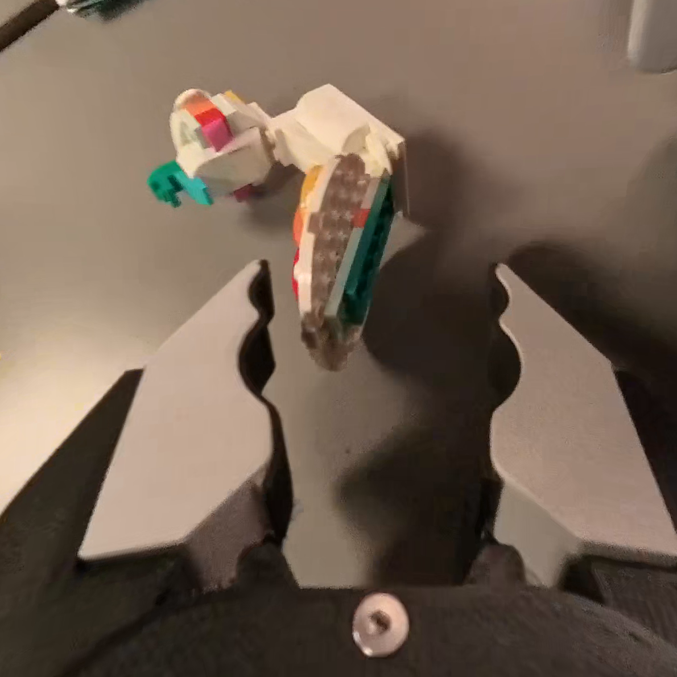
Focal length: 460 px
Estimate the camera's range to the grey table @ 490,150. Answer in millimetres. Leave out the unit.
176
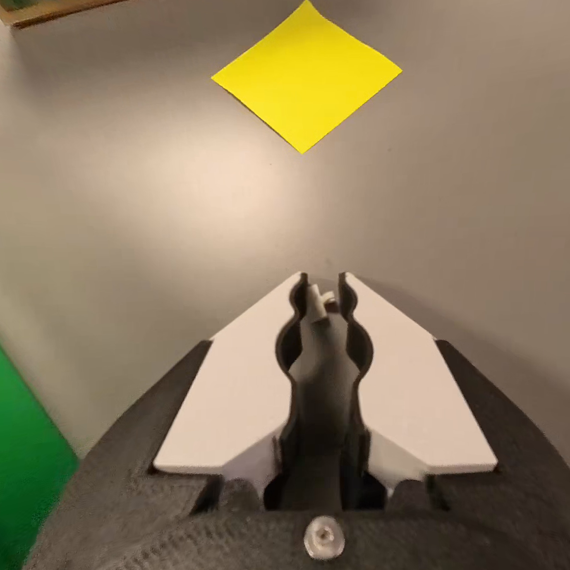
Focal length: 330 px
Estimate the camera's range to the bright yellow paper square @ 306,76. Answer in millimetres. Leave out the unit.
201
